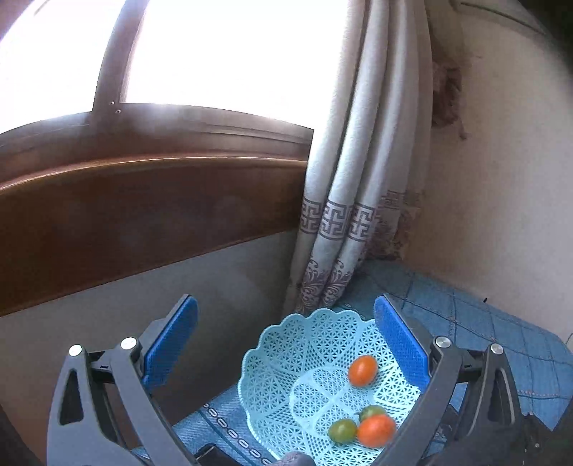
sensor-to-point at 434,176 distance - 90.3 centimeters
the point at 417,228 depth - 101.7 centimeters
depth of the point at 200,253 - 25.4 centimeters
